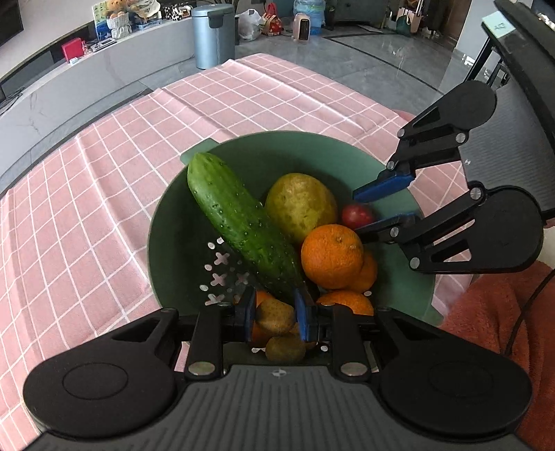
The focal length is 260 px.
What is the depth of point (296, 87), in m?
0.404
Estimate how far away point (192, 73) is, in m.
1.217
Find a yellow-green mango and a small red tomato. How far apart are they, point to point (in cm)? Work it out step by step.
Yellow-green mango: at (300, 205), depth ≈ 19.4 cm
Small red tomato: at (357, 215), depth ≈ 19.5 cm
Difference across the image ≈ 4.6 cm
Depth difference = 19.5 − 19.4 = 0.1 cm
Total distance = √(difference across the image² + depth difference²) = √(4.6² + 0.1²) = 4.6 cm
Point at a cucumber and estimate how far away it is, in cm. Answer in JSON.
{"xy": [239, 222], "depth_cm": 16.8}
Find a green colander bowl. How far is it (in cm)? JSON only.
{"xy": [312, 153], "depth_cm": 21.9}
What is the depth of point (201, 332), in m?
0.084
